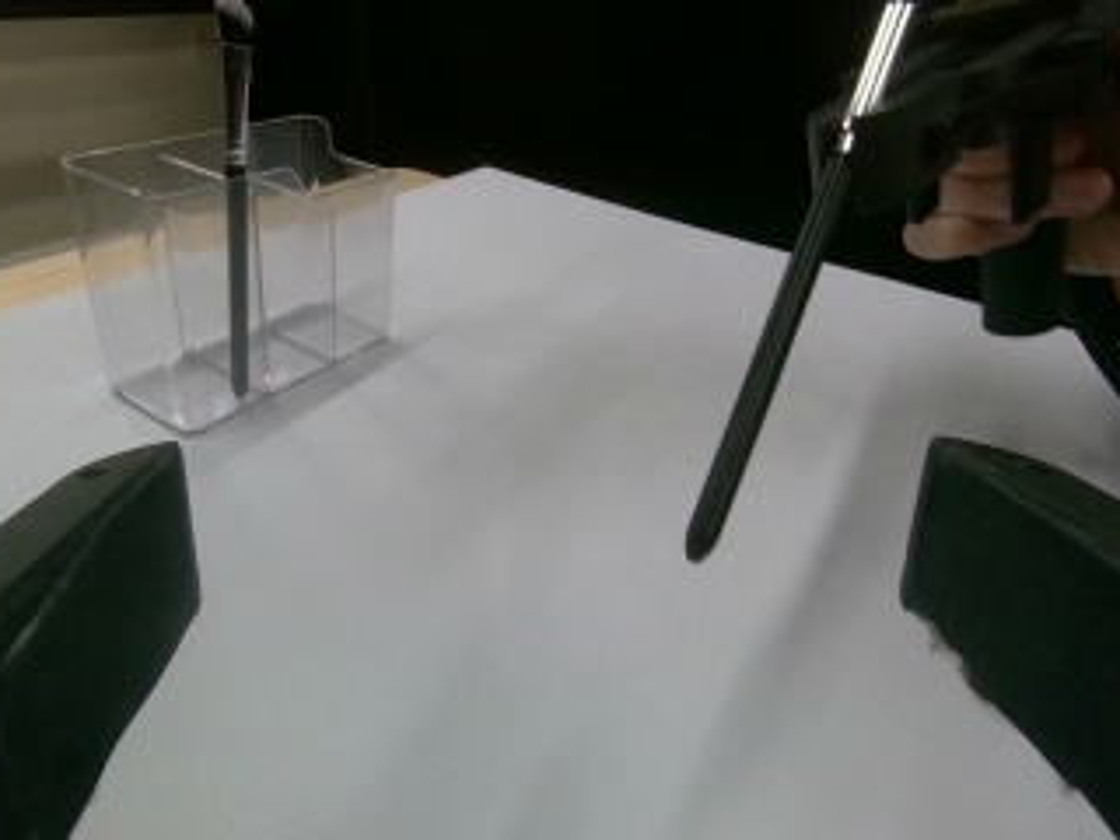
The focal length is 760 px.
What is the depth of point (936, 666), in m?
0.24
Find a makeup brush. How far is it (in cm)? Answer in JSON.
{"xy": [239, 103], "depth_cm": 26.8}
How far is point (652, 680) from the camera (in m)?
0.23
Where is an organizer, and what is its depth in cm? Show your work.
Location: (341, 281)
Edges: (94, 302), (391, 237)
Size in pixels = √((391 − 94)² + (302 − 237)²) = 304 px
True size ≈ 13.1 cm
Distance from the camera = focal length × true size ÷ size in pixels = 760 × 13.1 ÷ 304 = 32.8 cm
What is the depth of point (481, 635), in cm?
23.7
